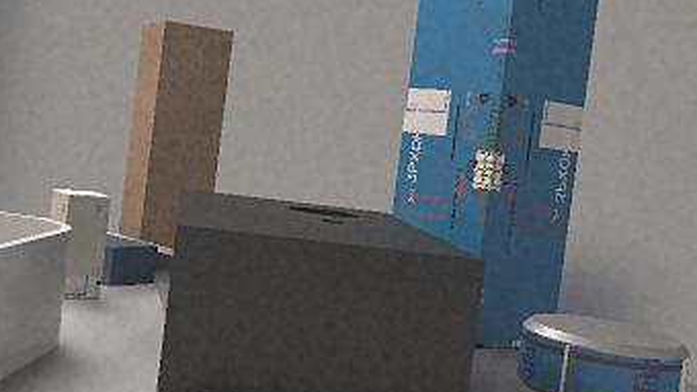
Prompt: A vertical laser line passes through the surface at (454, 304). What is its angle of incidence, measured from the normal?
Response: 90°

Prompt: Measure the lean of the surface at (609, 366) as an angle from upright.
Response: 0°

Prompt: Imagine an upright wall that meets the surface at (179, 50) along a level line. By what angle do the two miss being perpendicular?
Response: 90°

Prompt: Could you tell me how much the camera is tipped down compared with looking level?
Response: 3°

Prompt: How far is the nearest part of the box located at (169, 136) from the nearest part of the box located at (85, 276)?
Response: 13 cm

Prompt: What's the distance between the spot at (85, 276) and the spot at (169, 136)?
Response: 19 cm

